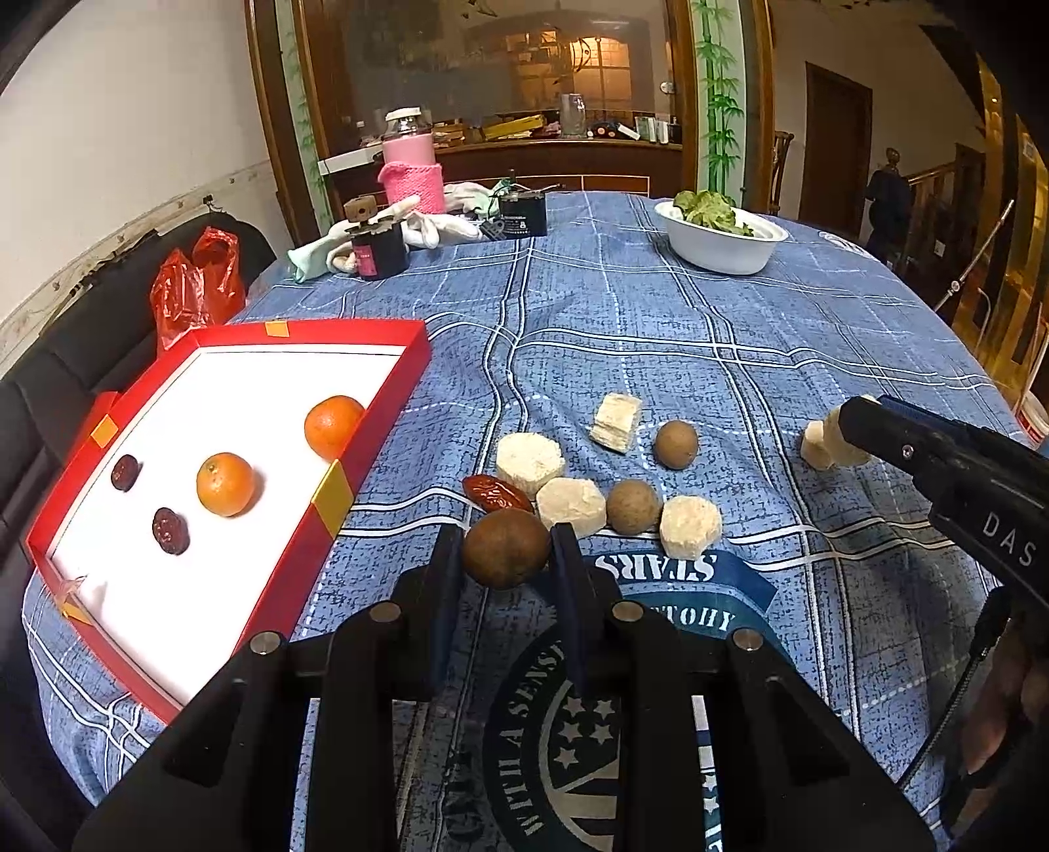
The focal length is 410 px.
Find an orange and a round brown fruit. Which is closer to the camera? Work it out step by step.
Orange: at (333, 421), depth: about 18.4 cm
Round brown fruit: at (508, 545), depth: about 10.6 cm
Comparison: 10.6 < 18.4
Closer to the camera: round brown fruit
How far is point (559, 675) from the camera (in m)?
0.120
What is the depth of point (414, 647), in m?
0.070
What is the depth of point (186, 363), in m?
0.297
